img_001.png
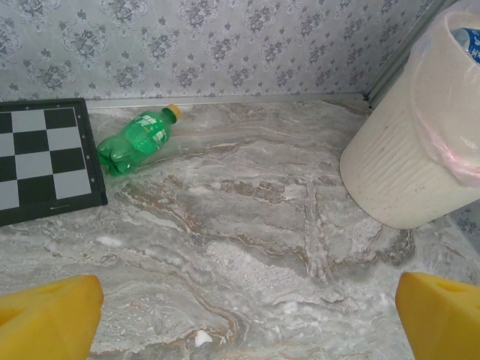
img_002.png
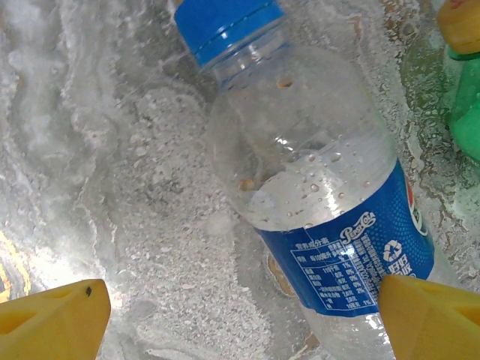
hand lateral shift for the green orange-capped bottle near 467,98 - 11.7 centimetres right
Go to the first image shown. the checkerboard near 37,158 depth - 39.6 centimetres
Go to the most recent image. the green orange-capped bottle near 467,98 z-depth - 15.2 centimetres
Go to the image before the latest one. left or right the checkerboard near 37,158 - Left
